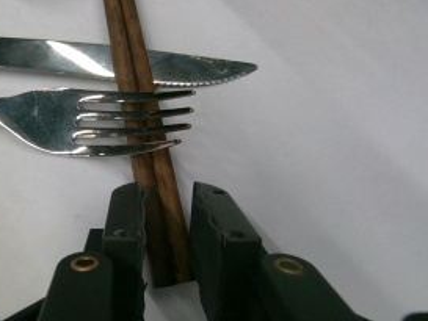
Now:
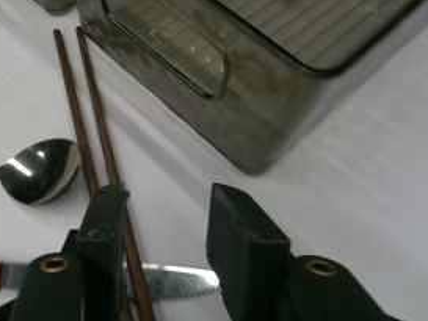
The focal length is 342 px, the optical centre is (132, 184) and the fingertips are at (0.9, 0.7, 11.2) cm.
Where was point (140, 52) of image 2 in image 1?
out of view
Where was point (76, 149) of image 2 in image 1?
out of view
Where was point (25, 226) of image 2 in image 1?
[4, 4]
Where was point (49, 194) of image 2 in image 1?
out of view
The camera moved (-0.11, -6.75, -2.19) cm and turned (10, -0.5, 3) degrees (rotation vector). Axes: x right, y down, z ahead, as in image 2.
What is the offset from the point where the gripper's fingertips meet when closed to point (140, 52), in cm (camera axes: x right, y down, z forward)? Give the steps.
Same point in image 1: out of view, so can't triangulate
Depth by eye ≈ 18.2 cm
Right of the camera = (x - centre x) × depth / focal length = (140 - 132) × 18.2 / 342 = 0.4 cm
Down from the camera = (y - centre y) × depth / focal length = (52 - 184) × 18.2 / 342 = -7.0 cm
Offset = (right, down, depth) - fingertips = (0.4, -7.0, 18.2) - (0.9, 0.7, 11.2) = (-0.5, -7.7, 7.0) cm
Between the fingers? no
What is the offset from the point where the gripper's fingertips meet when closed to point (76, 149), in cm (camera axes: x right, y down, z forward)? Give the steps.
Same point in image 1: out of view, so can't triangulate
Depth by eye ≈ 16.6 cm
Right of the camera = (x - centre x) × depth / focal length = (76 - 132) × 16.6 / 342 = -2.7 cm
Down from the camera = (y - centre y) × depth / focal length = (149 - 184) × 16.6 / 342 = -1.7 cm
Offset = (right, down, depth) - fingertips = (-2.7, -1.7, 16.6) - (0.9, 0.7, 11.2) = (-3.6, -2.4, 5.4) cm
Between the fingers? no
